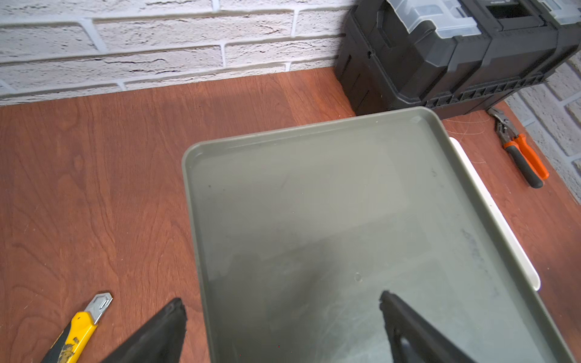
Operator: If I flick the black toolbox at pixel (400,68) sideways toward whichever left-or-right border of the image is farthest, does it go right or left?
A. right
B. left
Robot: B
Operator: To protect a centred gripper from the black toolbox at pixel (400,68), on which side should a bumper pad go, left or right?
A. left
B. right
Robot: B
